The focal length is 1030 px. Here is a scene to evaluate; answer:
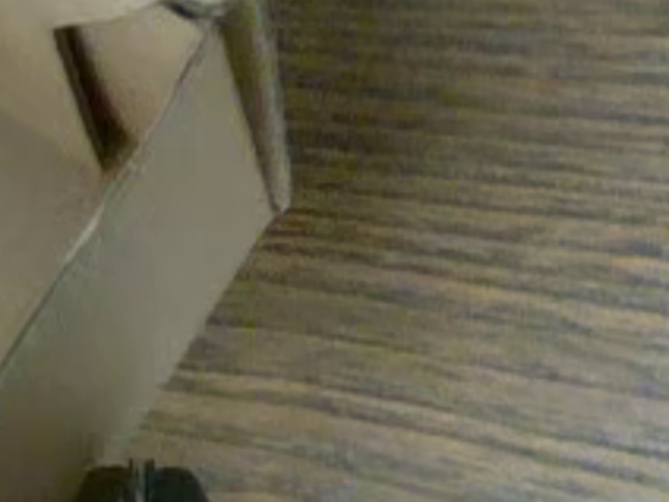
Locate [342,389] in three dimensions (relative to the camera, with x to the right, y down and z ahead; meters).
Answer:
(0.000, 0.019, 0.144)

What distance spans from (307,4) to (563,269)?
4.7 cm

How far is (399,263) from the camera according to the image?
14.0 centimetres

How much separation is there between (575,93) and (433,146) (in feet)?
0.060

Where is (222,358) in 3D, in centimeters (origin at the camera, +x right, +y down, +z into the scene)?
(-1.6, 1.5, 14.9)

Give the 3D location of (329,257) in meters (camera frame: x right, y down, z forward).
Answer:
(-0.001, 0.001, 0.143)

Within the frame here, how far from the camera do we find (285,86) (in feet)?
0.465

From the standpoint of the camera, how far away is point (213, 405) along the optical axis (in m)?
0.150

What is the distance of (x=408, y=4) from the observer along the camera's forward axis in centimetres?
13.5

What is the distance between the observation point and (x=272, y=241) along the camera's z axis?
0.474ft

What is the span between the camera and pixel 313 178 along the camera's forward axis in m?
0.142

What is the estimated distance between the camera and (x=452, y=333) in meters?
0.139

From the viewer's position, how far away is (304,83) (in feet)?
0.462

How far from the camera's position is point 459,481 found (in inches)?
5.56
